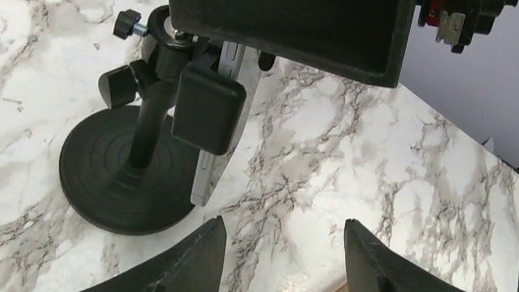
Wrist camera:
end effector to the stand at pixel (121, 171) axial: 12.0 centimeters
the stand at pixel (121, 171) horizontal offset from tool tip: left by 13.6 centimeters
